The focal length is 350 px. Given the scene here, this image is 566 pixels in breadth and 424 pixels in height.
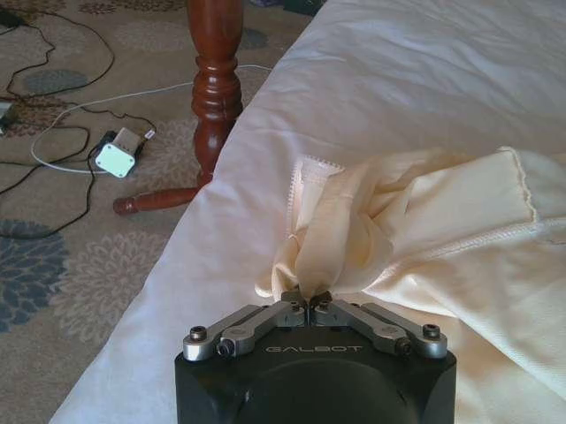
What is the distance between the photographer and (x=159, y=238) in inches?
38.99

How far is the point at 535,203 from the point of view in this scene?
0.753 feet

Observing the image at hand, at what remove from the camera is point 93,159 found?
1.177 metres

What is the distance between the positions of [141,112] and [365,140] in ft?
4.255

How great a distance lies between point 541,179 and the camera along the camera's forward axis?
0.237 metres

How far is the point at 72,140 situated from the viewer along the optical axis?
4.048ft

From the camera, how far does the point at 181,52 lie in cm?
183.7

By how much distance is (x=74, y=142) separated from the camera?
1229mm

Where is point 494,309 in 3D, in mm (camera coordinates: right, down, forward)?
(120, 54, 199)

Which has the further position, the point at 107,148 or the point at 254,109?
the point at 107,148

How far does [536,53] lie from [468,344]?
65.0cm

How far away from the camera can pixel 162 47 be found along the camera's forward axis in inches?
73.00

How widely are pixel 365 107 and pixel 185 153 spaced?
99.0cm

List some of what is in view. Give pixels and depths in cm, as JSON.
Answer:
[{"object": "white duvet", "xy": [398, 79], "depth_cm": 47.4}, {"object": "cream-yellow garment", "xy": [424, 230], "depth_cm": 23.4}]

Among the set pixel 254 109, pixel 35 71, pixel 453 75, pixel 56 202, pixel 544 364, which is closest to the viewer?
pixel 544 364

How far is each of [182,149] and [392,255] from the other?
1.172 meters

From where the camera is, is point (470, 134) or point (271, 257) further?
point (470, 134)

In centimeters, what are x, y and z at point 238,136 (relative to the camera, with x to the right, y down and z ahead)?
(-4.6, -7.8, 34.2)
